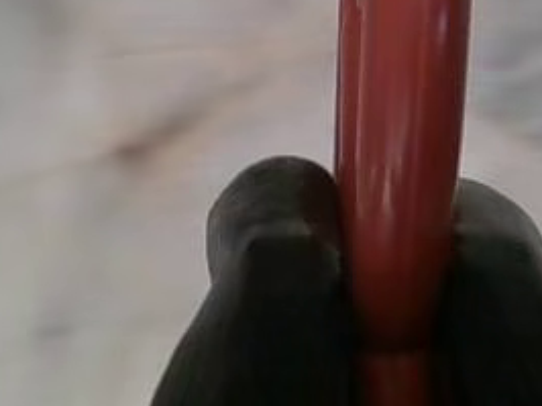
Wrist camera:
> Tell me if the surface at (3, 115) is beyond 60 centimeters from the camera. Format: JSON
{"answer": true}
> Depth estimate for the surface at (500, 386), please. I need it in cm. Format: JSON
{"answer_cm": 6.2}
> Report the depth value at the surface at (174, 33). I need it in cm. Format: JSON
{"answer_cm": 80.5}
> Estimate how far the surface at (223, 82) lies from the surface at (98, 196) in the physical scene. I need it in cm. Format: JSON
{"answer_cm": 18.2}
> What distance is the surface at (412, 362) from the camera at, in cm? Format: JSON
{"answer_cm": 7.3}
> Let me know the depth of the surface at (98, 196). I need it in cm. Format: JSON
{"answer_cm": 85.9}
